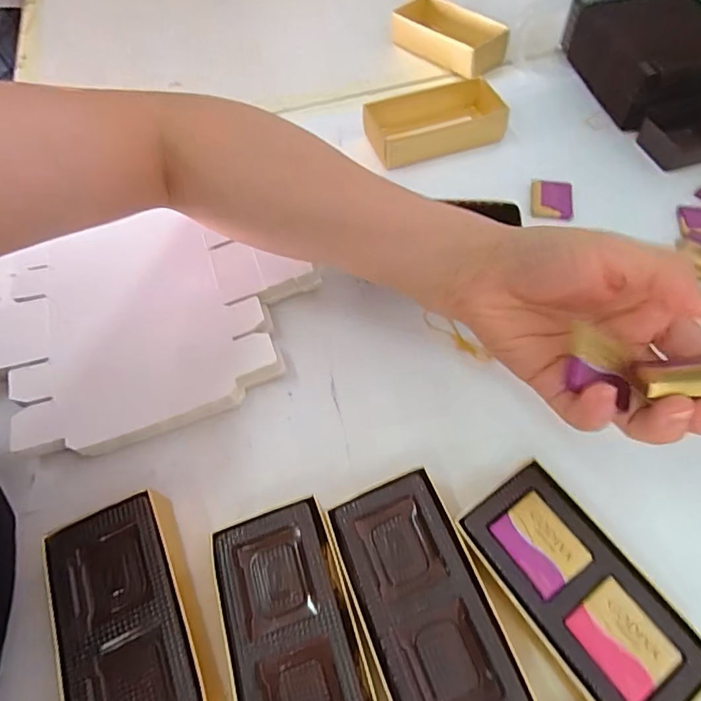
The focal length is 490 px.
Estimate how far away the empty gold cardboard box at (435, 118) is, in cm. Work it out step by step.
Endpoints: (367, 140), (506, 105)
Actual size: about 12.7 cm
Size in pixels = sqrt((506 - 367)^2 + (140 - 105)^2) = 143 px
Distance = focal length * actual size / size in pixels = 490 * 12.7 / 143 = 43.5 cm
